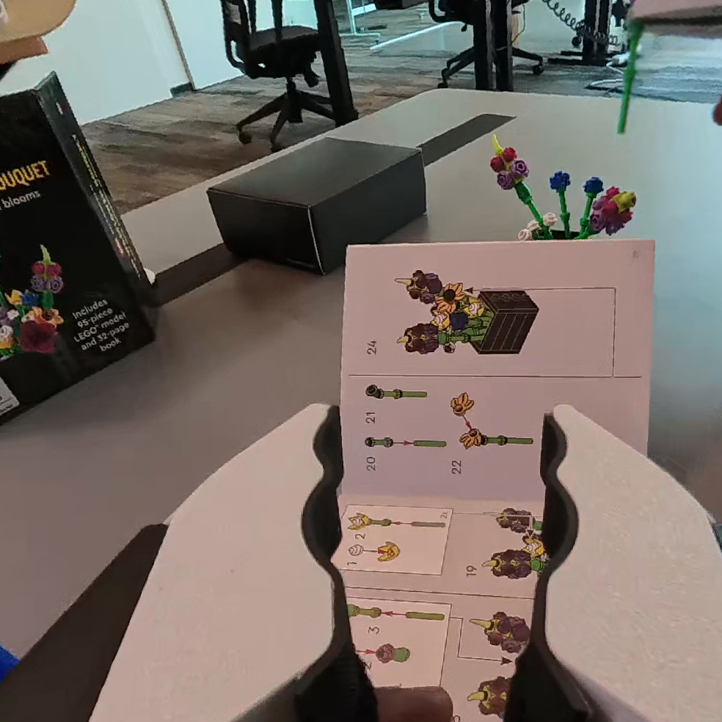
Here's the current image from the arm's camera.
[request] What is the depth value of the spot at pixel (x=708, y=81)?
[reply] Its depth is about 330.6 centimeters.
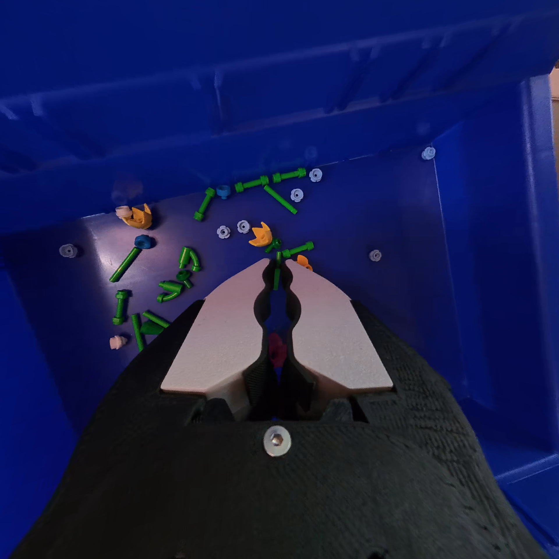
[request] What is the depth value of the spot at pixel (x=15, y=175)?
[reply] Its depth is about 8.1 centimeters.
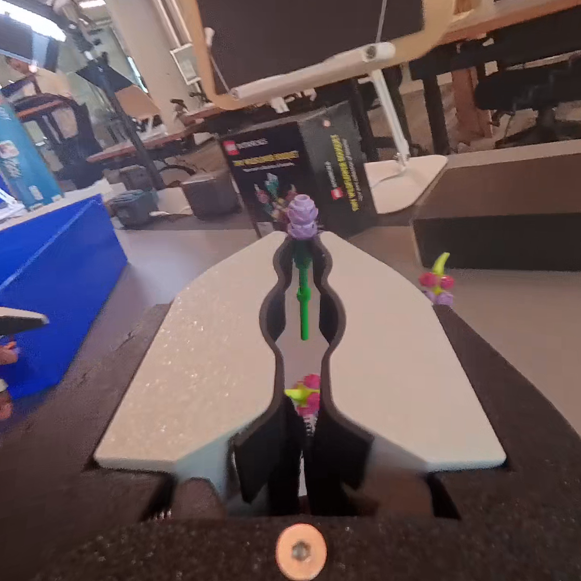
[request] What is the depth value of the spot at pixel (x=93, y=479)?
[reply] Its depth is about 6.5 centimeters.
